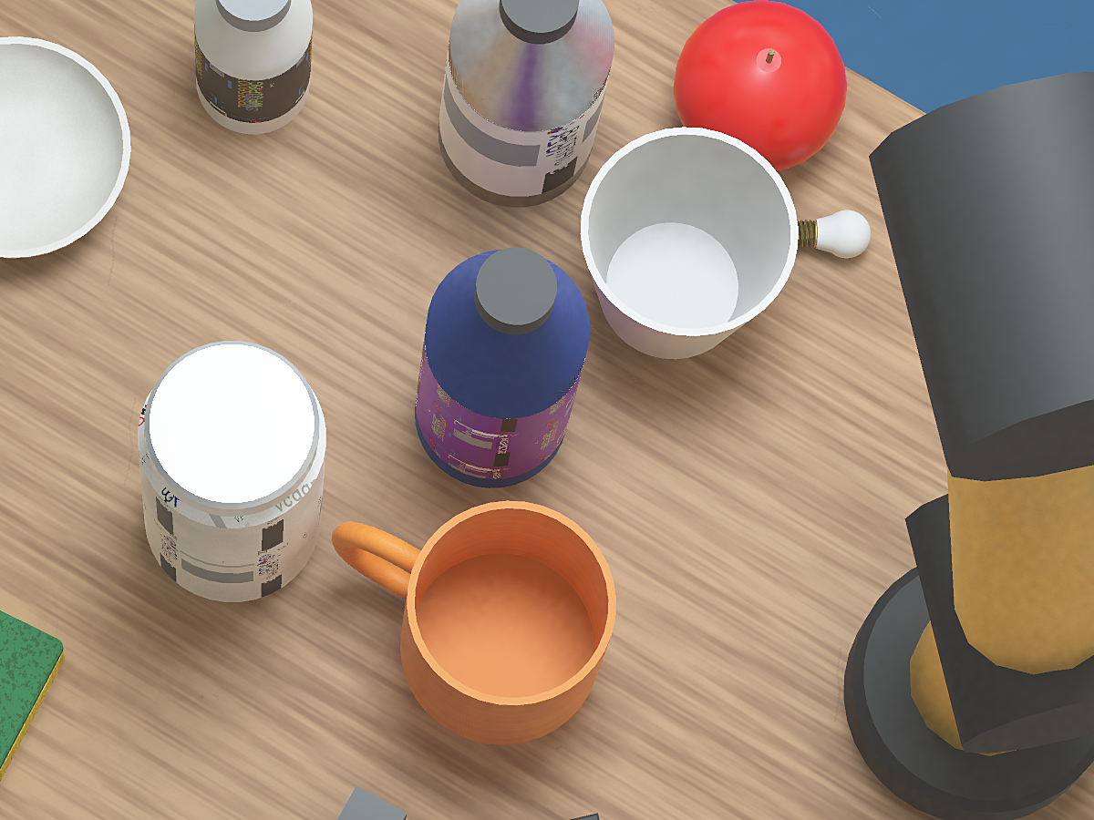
The camera depth at the mug seen at [495, 616] is 184 centimetres.
Between the spot at [953, 453] and the bulb seen at [836, 233], the one that lies farther from the camera is the bulb seen at [836, 233].
The segment joining the mug seen at [495, 616] and the cup seen at [686, 240] has a length of 18 centimetres.
The range from the camera to the bottle seen at [500, 367] is 172 centimetres.
The depth of the cup seen at [686, 240] is 189 centimetres.
The distance of the spot at [480, 305] from the bulb seen at [836, 233] is about 24 centimetres.
From the lens, the spot at [207, 333] is about 187 centimetres away.
